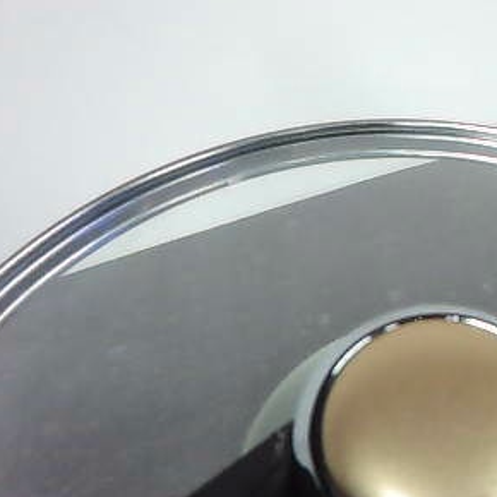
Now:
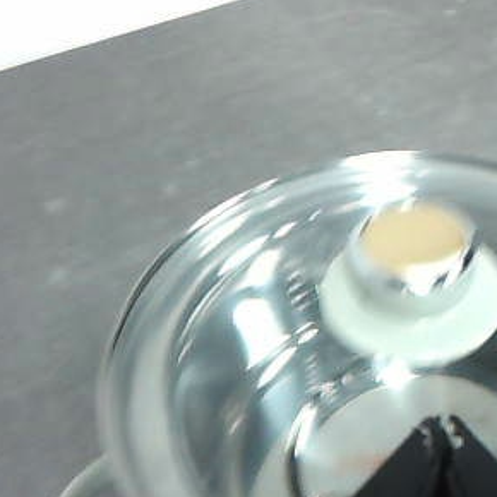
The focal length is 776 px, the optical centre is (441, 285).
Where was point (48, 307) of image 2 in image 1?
hidden
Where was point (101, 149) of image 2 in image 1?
[434, 244]
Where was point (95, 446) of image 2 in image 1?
out of view
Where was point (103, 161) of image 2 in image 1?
[435, 255]
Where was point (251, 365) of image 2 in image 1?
out of view
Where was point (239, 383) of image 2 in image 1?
out of view
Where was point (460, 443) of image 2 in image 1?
on the gripper
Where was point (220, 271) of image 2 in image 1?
out of view
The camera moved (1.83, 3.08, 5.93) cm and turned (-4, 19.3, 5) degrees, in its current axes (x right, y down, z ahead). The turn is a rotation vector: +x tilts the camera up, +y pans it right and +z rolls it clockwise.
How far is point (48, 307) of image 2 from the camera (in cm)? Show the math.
Match in image 1: hidden, so can't triangulate
Estimated depth ≈ 51.3 cm
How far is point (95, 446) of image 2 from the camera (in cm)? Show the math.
Match in image 1: out of view, so can't triangulate
Estimated depth ≈ 44.4 cm
